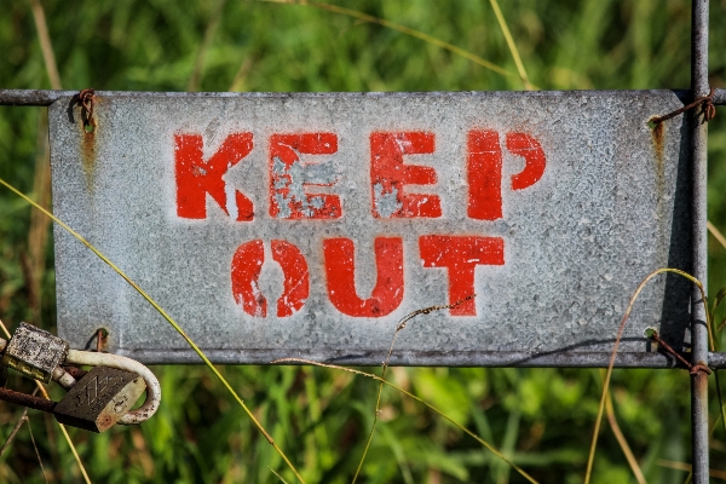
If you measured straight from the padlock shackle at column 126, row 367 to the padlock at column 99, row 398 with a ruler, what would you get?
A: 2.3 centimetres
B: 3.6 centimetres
A

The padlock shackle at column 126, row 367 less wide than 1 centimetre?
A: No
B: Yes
A

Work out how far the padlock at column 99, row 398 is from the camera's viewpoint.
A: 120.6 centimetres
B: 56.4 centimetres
B

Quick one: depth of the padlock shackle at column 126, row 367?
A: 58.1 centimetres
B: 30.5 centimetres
A

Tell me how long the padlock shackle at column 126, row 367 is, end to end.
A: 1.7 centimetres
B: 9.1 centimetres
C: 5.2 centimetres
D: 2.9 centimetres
C

